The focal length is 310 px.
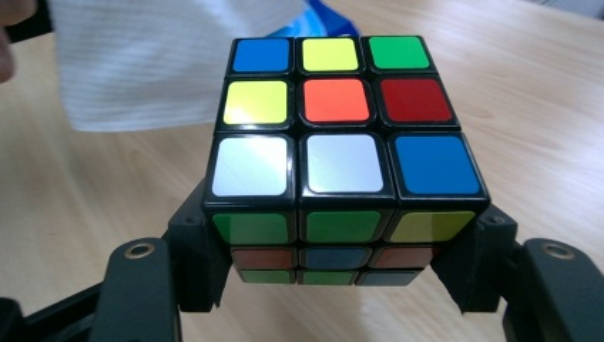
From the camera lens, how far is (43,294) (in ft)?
0.523

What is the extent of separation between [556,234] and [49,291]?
10.91 inches

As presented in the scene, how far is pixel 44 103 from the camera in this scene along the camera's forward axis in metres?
0.269

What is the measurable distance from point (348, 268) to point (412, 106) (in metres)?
0.050

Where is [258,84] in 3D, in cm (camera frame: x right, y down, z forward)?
(-1.1, -2.3, 8.3)

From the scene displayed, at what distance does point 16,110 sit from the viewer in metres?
0.264

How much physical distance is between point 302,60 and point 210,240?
0.055 metres

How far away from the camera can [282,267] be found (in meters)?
0.091

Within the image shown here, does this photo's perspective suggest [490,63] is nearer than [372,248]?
No

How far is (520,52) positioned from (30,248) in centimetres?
42.8

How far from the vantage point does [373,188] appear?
2.60 inches

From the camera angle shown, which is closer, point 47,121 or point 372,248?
point 372,248

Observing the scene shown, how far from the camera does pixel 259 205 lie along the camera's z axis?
0.215 ft

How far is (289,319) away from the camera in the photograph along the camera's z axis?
0.148 m

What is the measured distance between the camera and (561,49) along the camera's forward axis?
30.8 centimetres

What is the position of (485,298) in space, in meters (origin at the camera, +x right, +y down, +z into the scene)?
(0.044, 0.031, 0.074)

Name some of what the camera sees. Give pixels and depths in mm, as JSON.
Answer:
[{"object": "cube", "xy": [335, 136], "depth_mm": 74}]

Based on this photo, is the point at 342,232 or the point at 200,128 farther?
the point at 200,128
